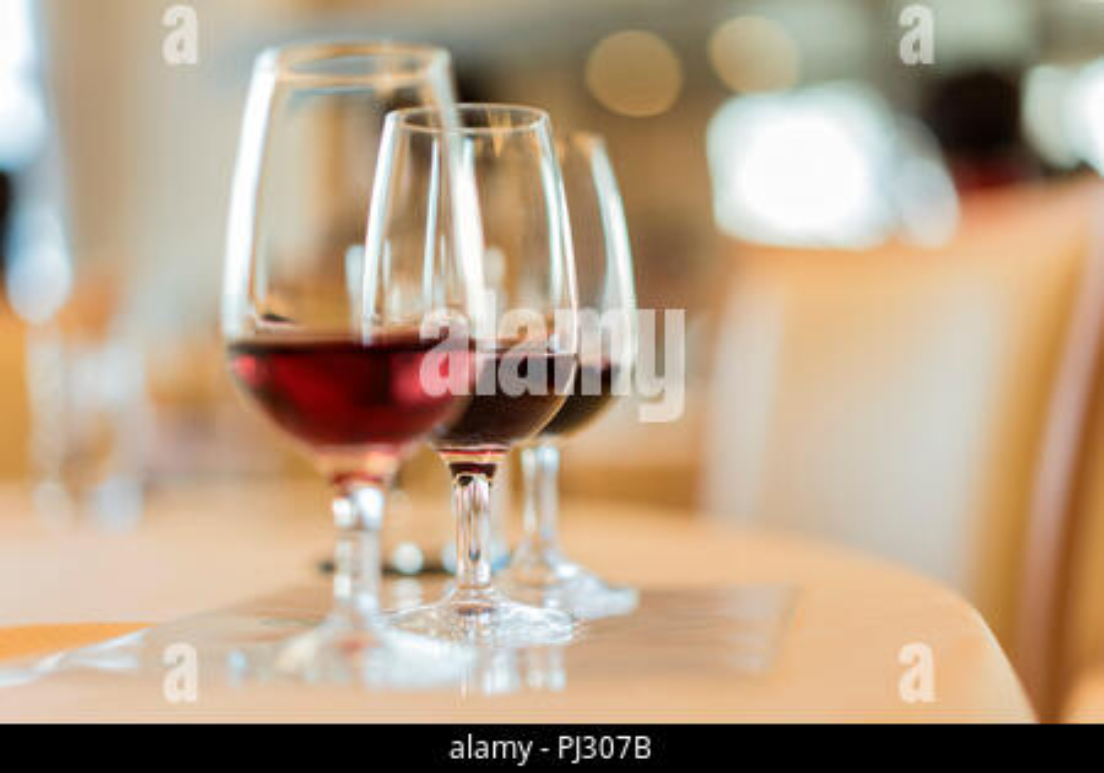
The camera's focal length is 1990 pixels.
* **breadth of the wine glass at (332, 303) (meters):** 0.064
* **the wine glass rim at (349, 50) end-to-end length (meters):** 0.053
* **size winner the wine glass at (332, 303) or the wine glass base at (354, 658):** wine glass
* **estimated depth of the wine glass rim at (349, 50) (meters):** 0.544
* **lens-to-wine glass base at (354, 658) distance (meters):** 0.482
